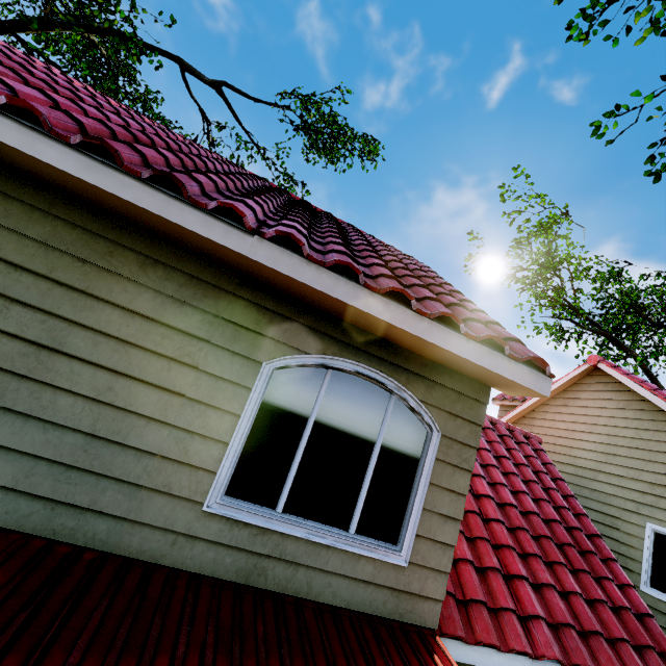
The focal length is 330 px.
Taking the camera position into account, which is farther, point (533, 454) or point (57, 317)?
point (533, 454)

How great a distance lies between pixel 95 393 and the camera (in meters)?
2.65

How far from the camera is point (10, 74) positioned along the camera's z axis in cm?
316

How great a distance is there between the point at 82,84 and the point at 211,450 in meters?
6.67

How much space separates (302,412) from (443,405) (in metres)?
1.54

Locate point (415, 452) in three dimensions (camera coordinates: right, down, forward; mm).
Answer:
(863, 1243, 3475)

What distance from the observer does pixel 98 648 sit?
186cm

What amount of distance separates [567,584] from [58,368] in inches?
289

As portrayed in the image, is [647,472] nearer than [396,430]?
No

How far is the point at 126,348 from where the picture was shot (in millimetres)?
2773

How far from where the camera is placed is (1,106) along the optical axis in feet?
8.00

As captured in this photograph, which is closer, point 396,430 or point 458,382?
point 396,430

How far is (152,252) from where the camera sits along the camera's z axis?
2.94 metres

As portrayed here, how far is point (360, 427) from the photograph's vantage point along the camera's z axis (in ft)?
10.9

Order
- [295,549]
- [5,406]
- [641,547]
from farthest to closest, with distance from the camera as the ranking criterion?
1. [641,547]
2. [295,549]
3. [5,406]

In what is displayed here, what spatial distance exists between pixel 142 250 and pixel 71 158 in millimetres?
769

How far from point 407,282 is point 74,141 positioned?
3.31 m

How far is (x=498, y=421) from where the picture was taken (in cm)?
855

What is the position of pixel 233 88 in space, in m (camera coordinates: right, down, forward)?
(-3.87, -9.49, 12.95)

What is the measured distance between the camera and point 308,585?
115 inches

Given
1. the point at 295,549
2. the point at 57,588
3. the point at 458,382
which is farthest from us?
the point at 458,382

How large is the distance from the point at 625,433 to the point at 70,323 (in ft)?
38.7

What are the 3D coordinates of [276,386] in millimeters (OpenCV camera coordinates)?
(-536, 506, 3145)
